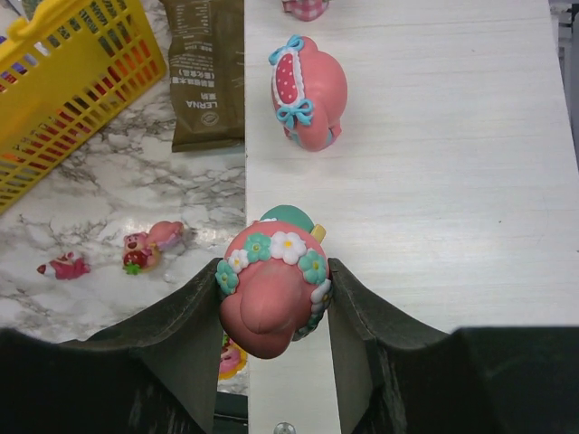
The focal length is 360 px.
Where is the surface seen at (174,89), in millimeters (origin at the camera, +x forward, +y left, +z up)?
(534, 178, 196)

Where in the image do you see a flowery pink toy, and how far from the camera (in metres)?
(272,303), 0.105 metres

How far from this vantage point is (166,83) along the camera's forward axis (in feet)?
2.001

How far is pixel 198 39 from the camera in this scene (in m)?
0.549

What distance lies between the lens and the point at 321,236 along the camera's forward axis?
0.174m

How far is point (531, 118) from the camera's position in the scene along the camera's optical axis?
0.707ft

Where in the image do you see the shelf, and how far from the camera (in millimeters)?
(434, 181), 211 millimeters

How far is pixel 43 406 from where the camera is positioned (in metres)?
0.043

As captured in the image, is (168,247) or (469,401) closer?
(469,401)

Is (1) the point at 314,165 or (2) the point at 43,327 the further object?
(2) the point at 43,327

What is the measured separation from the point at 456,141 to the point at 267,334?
172 mm

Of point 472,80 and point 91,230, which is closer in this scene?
point 472,80

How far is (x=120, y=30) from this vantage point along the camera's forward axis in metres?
0.465

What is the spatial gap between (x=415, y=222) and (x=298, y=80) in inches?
4.16

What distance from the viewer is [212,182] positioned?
22.76 inches

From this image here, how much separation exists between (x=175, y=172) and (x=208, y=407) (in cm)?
52.2

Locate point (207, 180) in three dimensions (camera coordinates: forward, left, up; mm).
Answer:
(579, 137, 63)

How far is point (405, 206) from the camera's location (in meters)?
0.209

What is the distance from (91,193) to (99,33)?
25.3cm
